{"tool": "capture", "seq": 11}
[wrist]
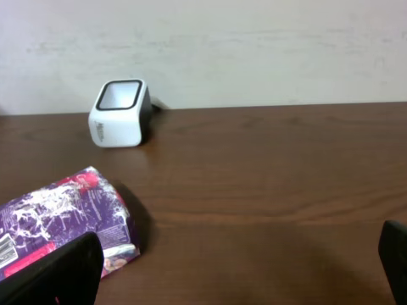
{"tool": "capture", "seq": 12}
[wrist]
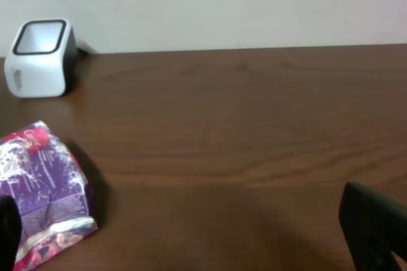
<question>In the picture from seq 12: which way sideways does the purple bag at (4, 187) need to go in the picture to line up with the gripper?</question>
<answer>right</answer>
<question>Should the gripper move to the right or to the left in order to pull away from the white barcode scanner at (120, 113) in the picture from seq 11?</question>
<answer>right</answer>
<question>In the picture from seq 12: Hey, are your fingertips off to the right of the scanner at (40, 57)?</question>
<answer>yes</answer>
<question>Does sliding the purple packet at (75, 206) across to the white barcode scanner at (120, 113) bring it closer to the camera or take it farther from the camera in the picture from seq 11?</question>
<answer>farther</answer>
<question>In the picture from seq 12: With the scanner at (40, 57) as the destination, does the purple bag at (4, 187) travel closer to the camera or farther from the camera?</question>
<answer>farther</answer>
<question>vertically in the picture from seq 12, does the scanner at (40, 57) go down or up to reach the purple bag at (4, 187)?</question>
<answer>down</answer>
